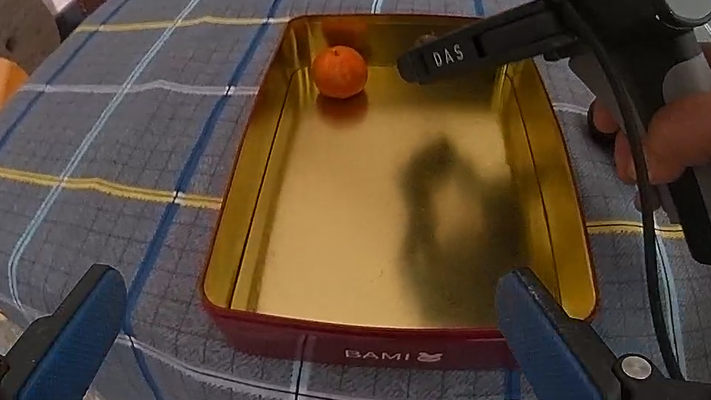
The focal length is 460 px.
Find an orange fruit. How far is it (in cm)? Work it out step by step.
Pixel: (337, 69)
Edges: (327, 48), (351, 96)
Apparent size = sqrt((351 - 327)**2 + (96 - 48)**2) = 54 px
Physical size ~ 3.9 cm
Depth = focal length * physical size / apparent size = 460 * 3.9 / 54 = 33.2 cm
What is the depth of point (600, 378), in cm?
6.0
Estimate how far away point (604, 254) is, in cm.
21.9
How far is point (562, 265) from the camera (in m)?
0.201
